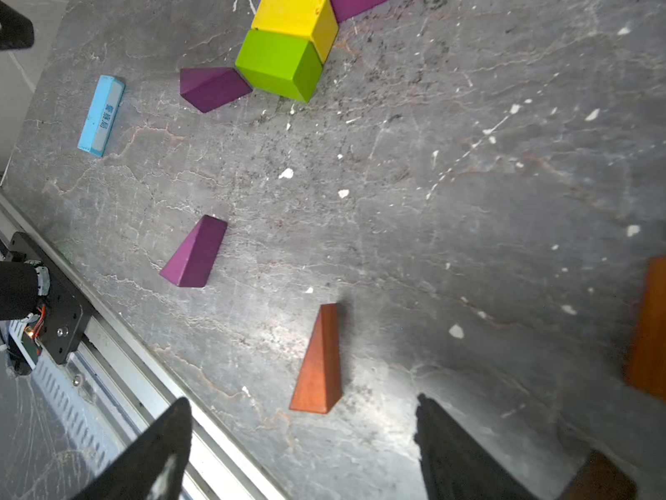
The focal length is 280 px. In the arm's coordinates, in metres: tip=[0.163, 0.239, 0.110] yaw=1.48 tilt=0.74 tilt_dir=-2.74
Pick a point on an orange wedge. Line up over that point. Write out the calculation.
Orange wedge: at (320, 359)
Going straight down, the gripper lands at: (370, 358)
Gap right in the image ≈ -0.023 m
Gap up in the image ≈ 0.002 m
Image right, in the arm's axes = (cos(yaw), sin(yaw)) = (cos(1.48), sin(1.48)) = (0.091, 0.996)
Image up, in the arm's axes = (-sin(yaw), cos(yaw)) = (-0.996, 0.091)
Move = gap right * image right + gap up * image up = -0.023 * (0.091, 0.996) + 0.002 * (-0.996, 0.091) = (-0.004, -0.023) m
New position = tip + move = (0.163, 0.239) + (-0.004, -0.023) = (0.159, 0.216) m
Length of the move = sqrt((-0.004)^2 + (-0.023)^2) = 0.023 m
Lined up to begin with (within 0.02 m)? 0.023 >= 0.02, so no
